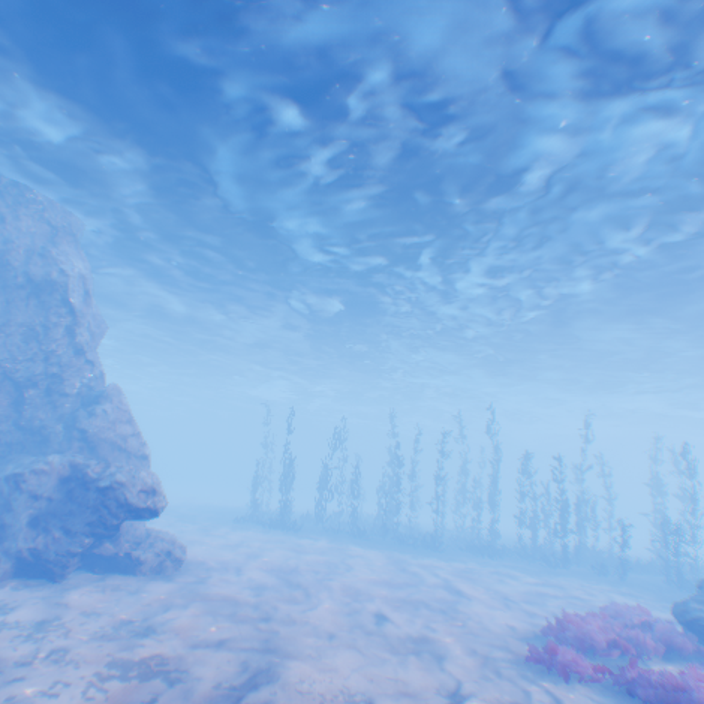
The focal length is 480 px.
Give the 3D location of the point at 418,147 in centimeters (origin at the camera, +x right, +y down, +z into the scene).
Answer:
(186, -583, 1409)

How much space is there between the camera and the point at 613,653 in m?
11.2

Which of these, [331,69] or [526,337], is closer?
[331,69]

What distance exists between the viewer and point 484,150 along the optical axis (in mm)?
14064

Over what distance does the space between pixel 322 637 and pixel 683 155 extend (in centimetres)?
1535

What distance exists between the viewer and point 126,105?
42.9 ft

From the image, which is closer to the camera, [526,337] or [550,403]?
[526,337]

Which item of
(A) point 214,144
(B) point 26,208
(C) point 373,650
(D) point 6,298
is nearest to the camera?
(C) point 373,650

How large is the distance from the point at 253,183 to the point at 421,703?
14939mm

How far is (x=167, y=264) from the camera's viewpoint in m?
23.3

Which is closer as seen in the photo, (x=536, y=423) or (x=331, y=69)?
(x=331, y=69)

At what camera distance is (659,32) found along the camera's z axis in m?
10.4

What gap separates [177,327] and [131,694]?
2969 cm

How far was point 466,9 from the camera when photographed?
10072 millimetres

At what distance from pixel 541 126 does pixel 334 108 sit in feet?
17.8

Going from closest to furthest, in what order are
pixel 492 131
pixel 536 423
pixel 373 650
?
pixel 373 650
pixel 492 131
pixel 536 423

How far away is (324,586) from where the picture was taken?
14.6 metres

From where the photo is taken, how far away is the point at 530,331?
2889 cm

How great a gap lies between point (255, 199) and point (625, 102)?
11236mm

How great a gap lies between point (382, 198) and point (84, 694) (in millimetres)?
15157

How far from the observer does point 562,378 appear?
39134mm

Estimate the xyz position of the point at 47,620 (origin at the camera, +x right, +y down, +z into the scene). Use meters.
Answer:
(-6.03, 5.32, 8.91)

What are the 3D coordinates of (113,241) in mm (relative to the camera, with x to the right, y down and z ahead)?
(-10900, -4983, 21279)
